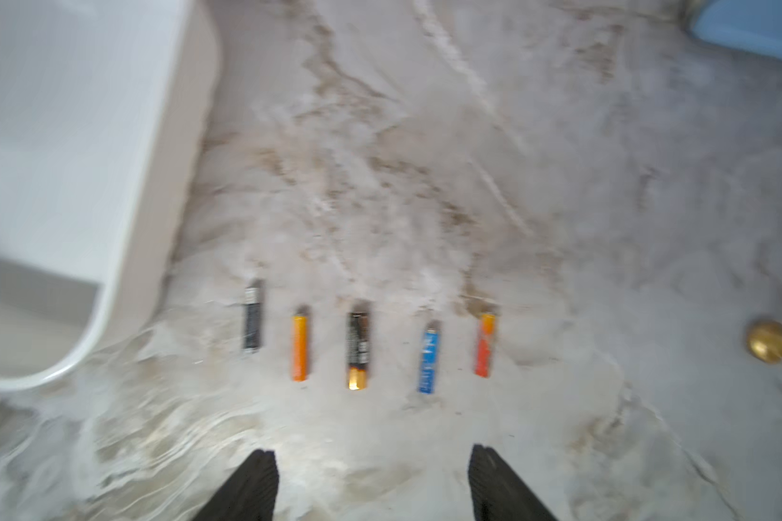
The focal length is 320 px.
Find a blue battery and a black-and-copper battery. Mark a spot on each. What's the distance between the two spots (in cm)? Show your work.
Blue battery: pixel (430, 339), depth ≈ 22.3 cm
Black-and-copper battery: pixel (357, 327), depth ≈ 21.7 cm
Difference across the image ≈ 5.1 cm
Depth difference = 22.3 - 21.7 = 0.6 cm
Straight-line distance = √(difference across the image² + depth difference²) = √(5.1² + 0.6²) = 5.1 cm
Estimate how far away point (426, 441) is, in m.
0.232
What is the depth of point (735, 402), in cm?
24.2
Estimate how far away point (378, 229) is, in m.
0.229
